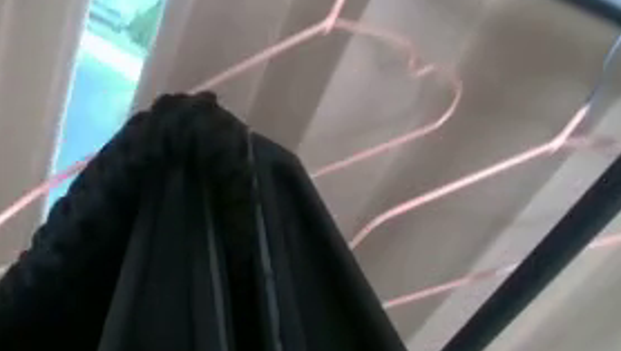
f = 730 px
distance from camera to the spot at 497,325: 19 inches
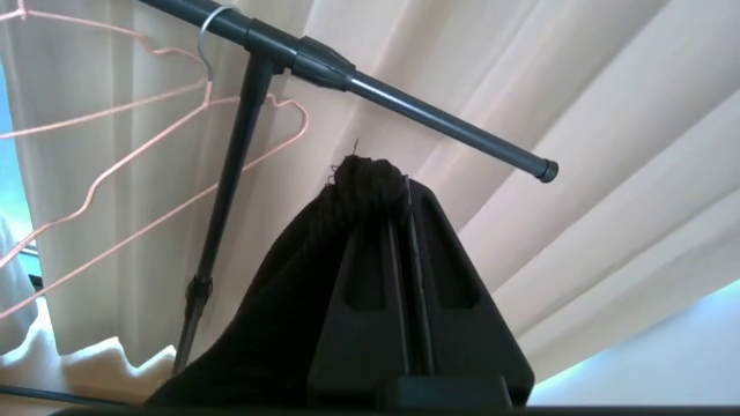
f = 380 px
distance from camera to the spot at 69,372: 41 inches
